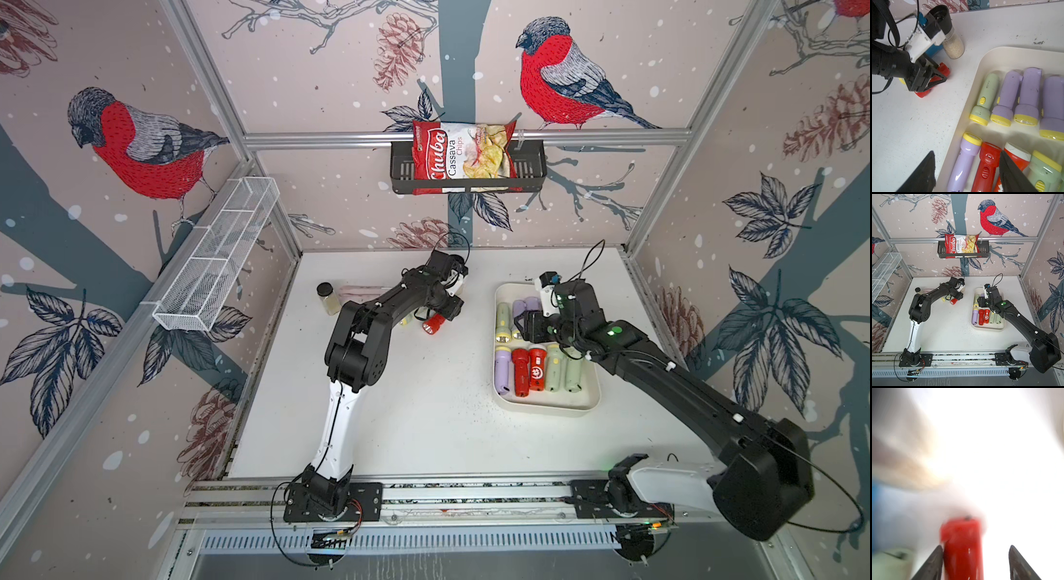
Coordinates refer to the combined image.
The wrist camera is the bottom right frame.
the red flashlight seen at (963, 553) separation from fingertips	15 millimeters
